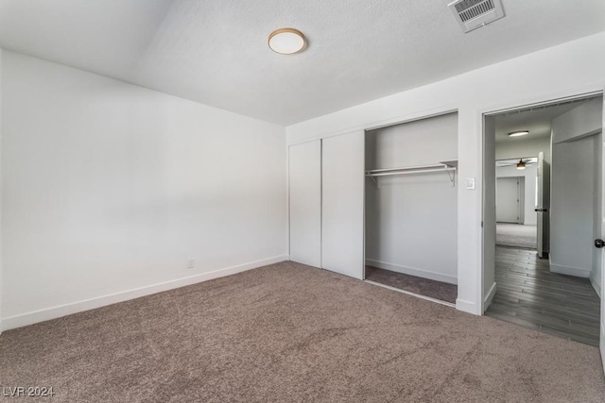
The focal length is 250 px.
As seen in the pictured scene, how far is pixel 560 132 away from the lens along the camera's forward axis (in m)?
4.08

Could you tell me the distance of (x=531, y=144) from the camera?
230 inches

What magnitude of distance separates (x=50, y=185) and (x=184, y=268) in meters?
1.68

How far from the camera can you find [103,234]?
2.79 metres

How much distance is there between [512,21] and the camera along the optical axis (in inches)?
73.7

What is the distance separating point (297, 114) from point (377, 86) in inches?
57.3

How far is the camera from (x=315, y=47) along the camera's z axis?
220 cm

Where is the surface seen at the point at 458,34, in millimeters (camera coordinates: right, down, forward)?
(1251, -1338, 2033)

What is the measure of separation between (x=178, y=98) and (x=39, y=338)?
2.86 meters

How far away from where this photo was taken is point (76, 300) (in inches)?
104

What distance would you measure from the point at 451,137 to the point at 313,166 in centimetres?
206

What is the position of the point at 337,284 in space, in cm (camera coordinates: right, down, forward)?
(49, 114, 349)

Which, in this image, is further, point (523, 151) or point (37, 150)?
point (523, 151)

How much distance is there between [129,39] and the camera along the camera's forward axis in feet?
7.02

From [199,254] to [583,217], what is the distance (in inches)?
225

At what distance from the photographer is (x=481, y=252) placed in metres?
2.57

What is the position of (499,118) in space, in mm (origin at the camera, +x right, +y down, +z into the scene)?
(3316, -1400, 4277)

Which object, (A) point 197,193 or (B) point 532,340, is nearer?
(B) point 532,340

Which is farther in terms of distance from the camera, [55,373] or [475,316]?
[475,316]

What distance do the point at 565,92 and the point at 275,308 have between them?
330 centimetres

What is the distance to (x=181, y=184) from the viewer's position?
340 cm

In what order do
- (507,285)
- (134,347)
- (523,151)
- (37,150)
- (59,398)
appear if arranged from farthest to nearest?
(523,151)
(507,285)
(37,150)
(134,347)
(59,398)

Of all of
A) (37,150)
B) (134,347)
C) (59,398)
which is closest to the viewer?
(59,398)
